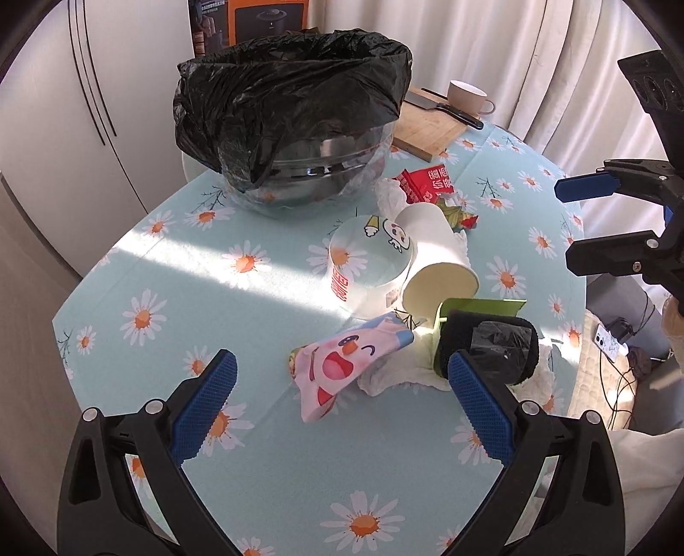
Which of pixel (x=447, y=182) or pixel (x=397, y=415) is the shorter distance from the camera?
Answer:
Pixel (x=397, y=415)
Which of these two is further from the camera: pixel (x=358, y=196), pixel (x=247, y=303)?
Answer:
Pixel (x=358, y=196)
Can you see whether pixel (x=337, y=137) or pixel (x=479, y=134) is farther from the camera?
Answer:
Pixel (x=479, y=134)
